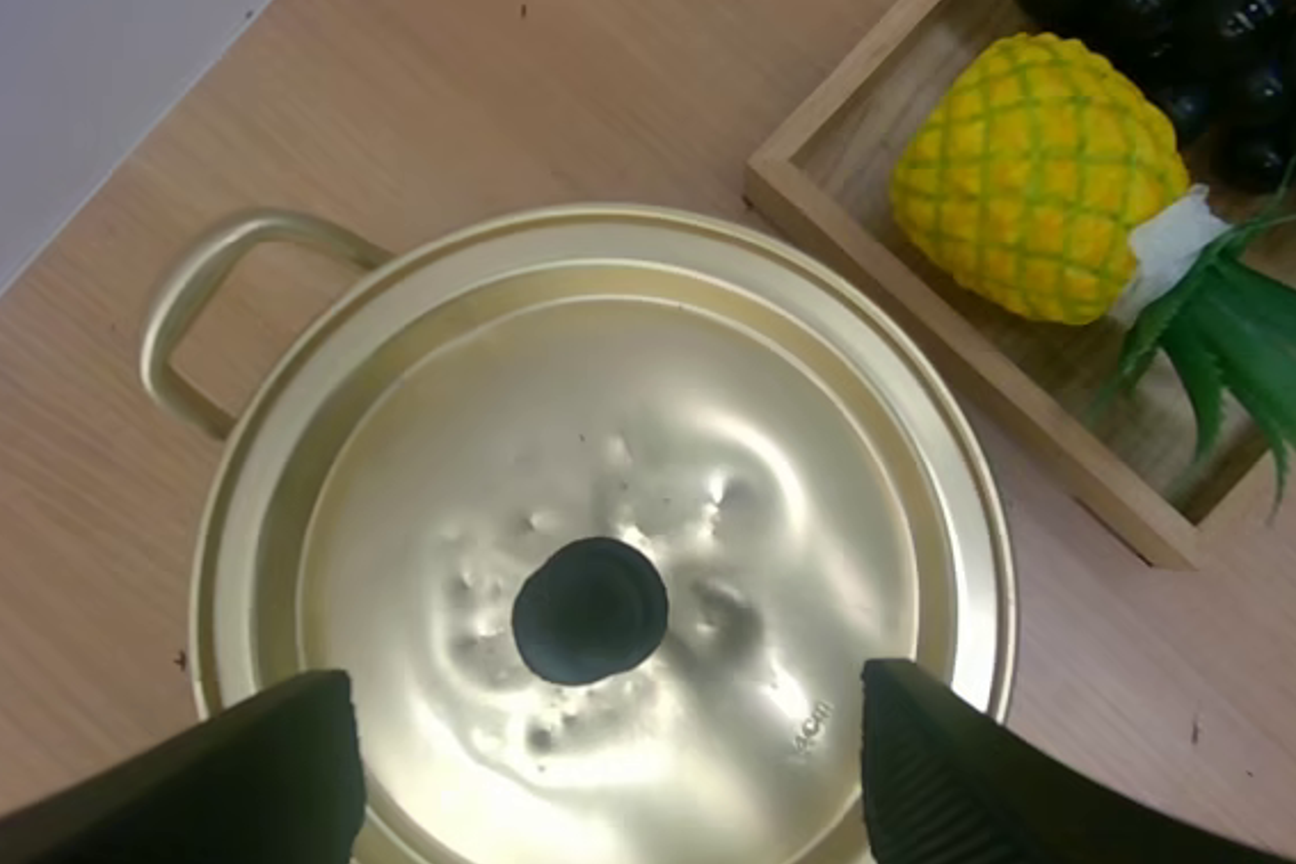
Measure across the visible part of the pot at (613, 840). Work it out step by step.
Actual size ≈ 17.0 cm
Opposite edges: (191, 615), (1014, 626)
Size in the image = sqrt((1014 - 191)^2 + (626 - 615)^2) = 823 px
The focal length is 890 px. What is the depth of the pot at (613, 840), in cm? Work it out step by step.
Depth = focal length * actual size / size in the image = 890 * 17.0 / 823 = 18.4 cm
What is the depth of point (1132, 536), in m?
0.245
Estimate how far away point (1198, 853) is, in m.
0.064
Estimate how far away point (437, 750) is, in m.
0.185
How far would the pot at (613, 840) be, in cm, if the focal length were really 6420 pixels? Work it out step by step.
Depth = focal length * actual size / size in the image = 6420 * 17.0 / 823 = 132.6 cm
